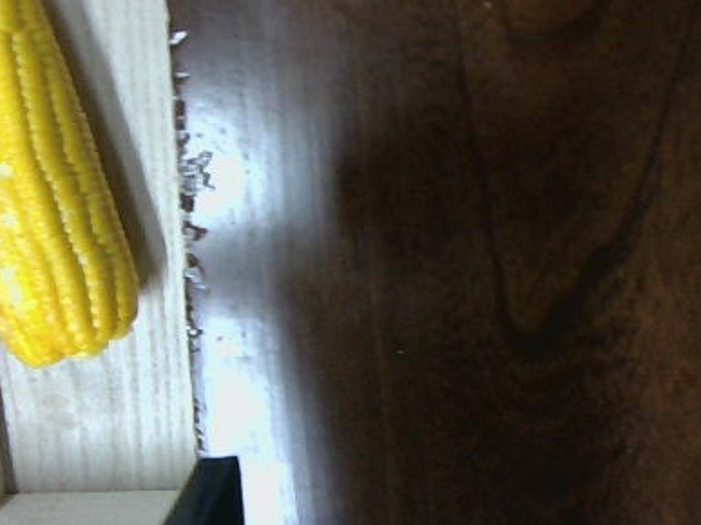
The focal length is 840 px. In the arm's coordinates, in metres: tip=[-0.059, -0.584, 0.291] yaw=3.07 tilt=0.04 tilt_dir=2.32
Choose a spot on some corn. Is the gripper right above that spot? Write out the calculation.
Corn: at (42, 230)
Where the gripper would land: (464, 330)
Offset right in the image ≈ -0.121 m
Offset up in the image ≈ 0.031 m
Image right, in the arm's axes = (cos(yaw), sin(yaw)) = (cos(3.07), sin(3.07)) = (-0.997, 0.072)
Image up, in the arm's axes = (-sin(yaw), cos(yaw)) = (-0.072, -0.997)
Move = offset right × image right + offset up × image up = -0.121 × (-0.997, 0.072) + 0.031 × (-0.072, -0.997) = (0.118, -0.040) m
New position = tip + move = (-0.059, -0.584) + (0.118, -0.040) = (0.059, -0.624) m
Length of the move = √(0.118² + (-0.040)²) = 0.125 m
Lined up (within 0.02 m)? 0.125 ≥ 0.02, so no
